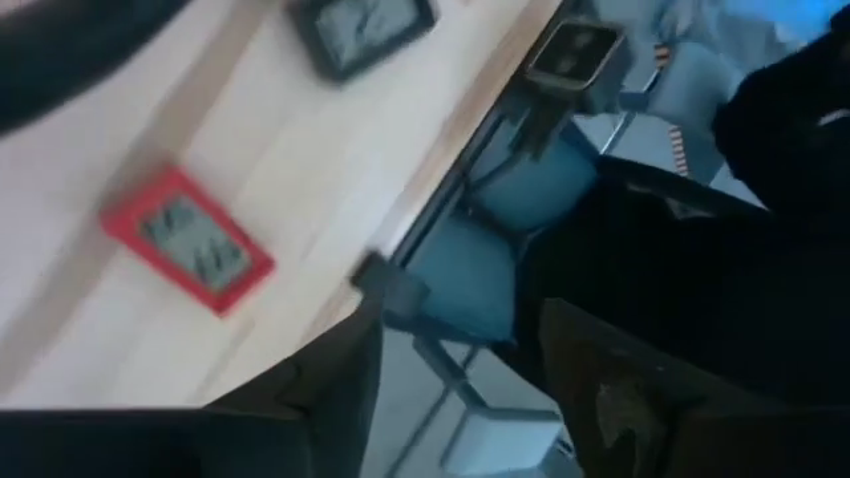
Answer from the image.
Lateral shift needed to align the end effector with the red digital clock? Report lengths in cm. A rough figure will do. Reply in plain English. Laterally, the red digital clock lies away from the gripper tips by 11 cm to the left.
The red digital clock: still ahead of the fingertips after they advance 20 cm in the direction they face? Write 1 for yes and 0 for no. 0
